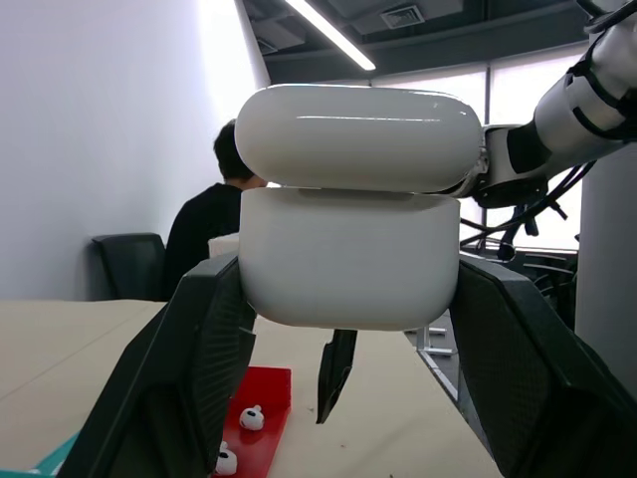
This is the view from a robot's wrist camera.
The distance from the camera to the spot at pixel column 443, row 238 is eight centimetres.
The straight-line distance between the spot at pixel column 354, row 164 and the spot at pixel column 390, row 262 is two centimetres.
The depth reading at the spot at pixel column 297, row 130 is seven centimetres.
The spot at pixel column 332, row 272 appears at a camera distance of eight centimetres.
